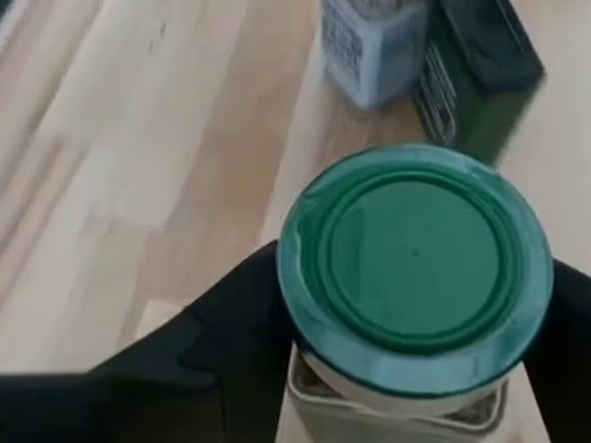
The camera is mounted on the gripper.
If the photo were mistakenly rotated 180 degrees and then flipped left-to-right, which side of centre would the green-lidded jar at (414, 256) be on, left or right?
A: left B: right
B
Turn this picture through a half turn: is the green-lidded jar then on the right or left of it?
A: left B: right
A
